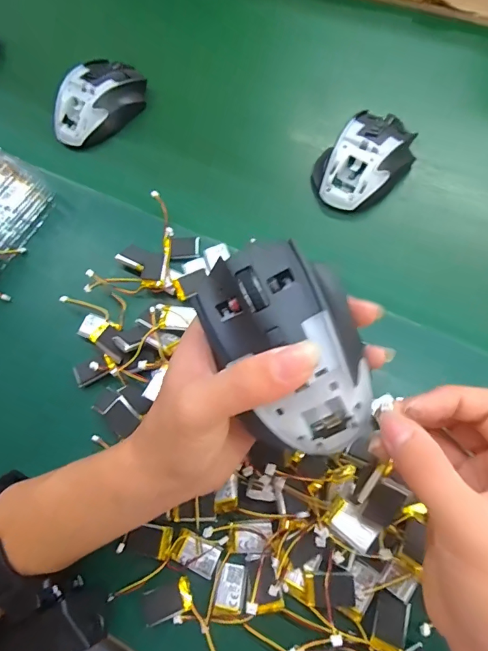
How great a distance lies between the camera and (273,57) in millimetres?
646

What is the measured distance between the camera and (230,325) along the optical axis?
195 mm

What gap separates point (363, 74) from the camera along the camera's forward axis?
0.67 m

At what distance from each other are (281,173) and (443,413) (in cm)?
65.0

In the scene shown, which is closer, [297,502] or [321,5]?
[297,502]

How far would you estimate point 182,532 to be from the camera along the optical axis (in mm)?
285

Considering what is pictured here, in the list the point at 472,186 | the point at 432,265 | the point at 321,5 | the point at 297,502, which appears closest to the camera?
the point at 297,502

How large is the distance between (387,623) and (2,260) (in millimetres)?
419

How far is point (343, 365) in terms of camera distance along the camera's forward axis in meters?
0.19

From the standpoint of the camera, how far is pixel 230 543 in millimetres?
280

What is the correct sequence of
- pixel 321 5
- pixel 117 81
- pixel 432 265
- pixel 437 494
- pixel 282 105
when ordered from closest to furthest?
1. pixel 437 494
2. pixel 117 81
3. pixel 321 5
4. pixel 282 105
5. pixel 432 265

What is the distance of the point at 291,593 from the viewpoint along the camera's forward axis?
0.864 ft

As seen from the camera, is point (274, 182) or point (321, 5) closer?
point (321, 5)

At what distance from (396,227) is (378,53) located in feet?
1.08

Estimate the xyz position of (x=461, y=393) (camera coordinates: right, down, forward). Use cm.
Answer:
(10.6, 3.3, 20.0)

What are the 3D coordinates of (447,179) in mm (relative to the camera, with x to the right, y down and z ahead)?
(397, -286, 799)

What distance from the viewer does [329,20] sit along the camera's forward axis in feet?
2.00

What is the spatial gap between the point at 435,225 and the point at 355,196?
1.833ft

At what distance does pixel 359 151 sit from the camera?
377 mm

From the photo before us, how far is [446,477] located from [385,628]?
0.14m

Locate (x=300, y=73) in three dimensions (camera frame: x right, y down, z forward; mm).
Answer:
(91, -408, 662)

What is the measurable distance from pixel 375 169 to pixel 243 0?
1.351 feet

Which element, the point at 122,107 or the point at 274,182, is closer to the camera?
the point at 122,107
